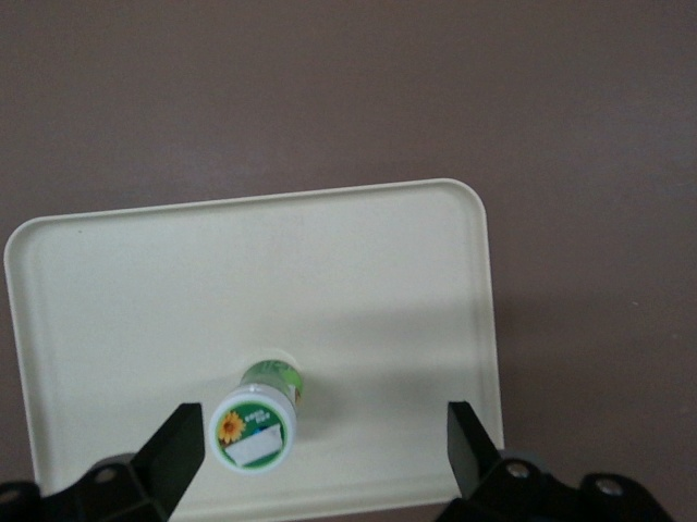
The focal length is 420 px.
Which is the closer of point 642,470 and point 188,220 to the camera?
point 188,220

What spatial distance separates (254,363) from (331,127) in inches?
8.11

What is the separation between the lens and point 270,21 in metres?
0.34

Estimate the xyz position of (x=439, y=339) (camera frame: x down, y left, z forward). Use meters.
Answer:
(0.066, -0.072, 0.353)

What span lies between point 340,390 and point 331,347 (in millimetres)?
38

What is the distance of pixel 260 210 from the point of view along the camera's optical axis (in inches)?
13.53

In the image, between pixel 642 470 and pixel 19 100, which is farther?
pixel 642 470

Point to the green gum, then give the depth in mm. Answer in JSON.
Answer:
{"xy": [255, 426], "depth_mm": 268}

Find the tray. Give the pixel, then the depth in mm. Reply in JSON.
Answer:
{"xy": [218, 283], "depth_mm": 345}

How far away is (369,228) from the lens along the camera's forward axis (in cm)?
34.7

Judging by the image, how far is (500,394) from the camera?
0.36m

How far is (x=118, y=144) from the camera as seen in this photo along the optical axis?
0.34 metres

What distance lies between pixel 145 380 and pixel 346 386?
0.17 metres

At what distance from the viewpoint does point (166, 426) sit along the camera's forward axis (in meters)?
0.12

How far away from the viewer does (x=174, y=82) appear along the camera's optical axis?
0.34 metres

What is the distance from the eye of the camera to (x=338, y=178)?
34.6cm

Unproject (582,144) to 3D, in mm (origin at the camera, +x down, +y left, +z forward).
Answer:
(-100, -193, 353)

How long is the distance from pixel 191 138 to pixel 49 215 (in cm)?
13.2
